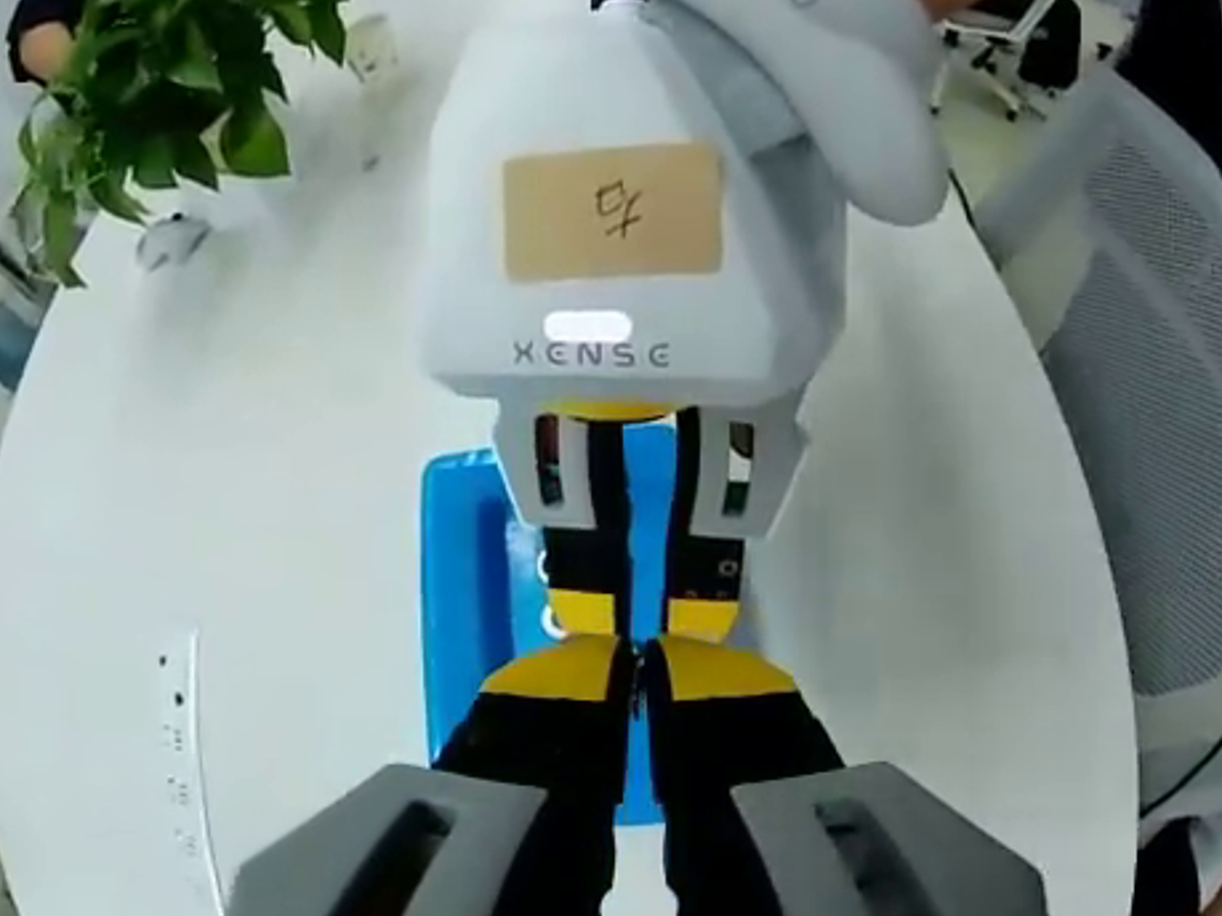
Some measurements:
### Tell me how far into the scene the blue container sits, measured from the camera.
Approximately 0.262 metres.

### Work out how far the tan sticker is from the camera's viewpoint.
0.062 metres or so.

### how long is the tan sticker
Somewhere around 0.025 metres.

### Please give distance of the tan sticker at pixel (637, 209) from the blue container at pixel (483, 592).
Roughly 0.248 metres in a straight line.

